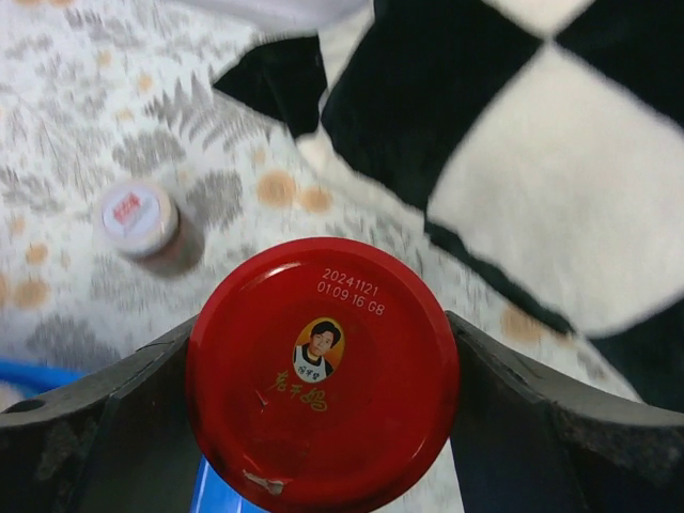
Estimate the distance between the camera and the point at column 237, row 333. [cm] about 11.2 cm
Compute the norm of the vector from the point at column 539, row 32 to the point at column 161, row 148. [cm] about 36.2 cm
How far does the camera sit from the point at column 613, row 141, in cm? about 25.3 cm
